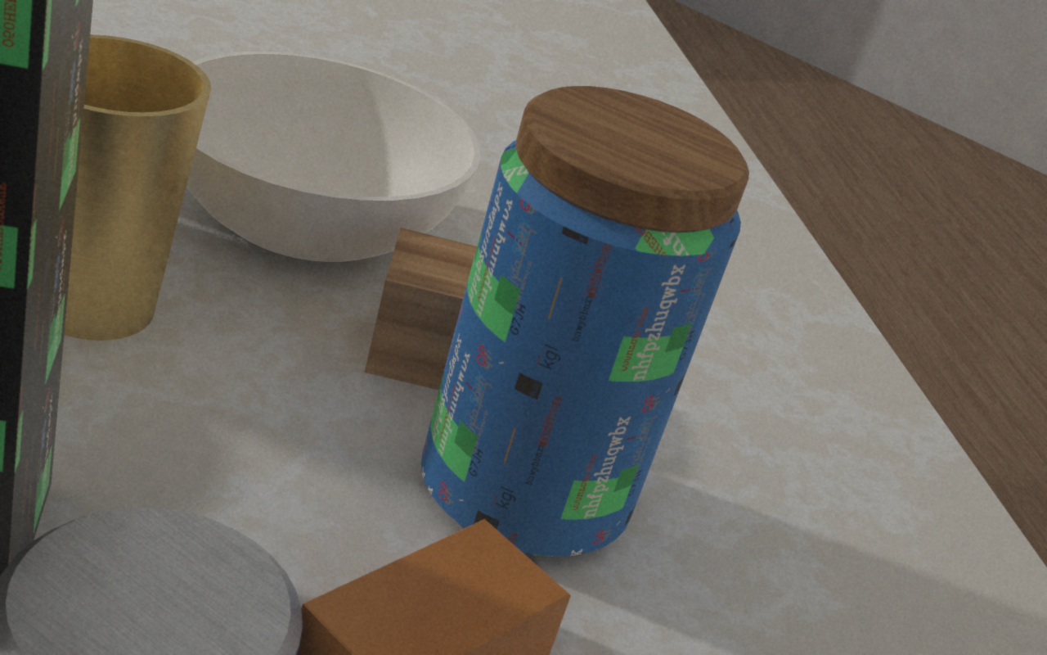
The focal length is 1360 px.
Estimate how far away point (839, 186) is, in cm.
249.1
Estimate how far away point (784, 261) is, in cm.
74.5
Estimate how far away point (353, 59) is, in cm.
83.0
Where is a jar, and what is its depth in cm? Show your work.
Pixel: (581, 316)
Endpoints: (467, 280), (689, 363)
Span in pixels = √((689 - 467)² + (363 - 280)²) = 237 px
Actual span ≈ 8.0 cm
Distance from the camera = focal length · actual span / span in pixels = 1360 · 8.0 / 237 = 45.9 cm
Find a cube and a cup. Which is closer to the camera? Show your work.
Cube: at (420, 308), depth ≈ 54.2 cm
Cup: at (130, 182), depth ≈ 49.1 cm
Comparison: 49.1 < 54.2
Answer: cup
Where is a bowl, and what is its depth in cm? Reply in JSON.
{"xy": [325, 151], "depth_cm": 68.4}
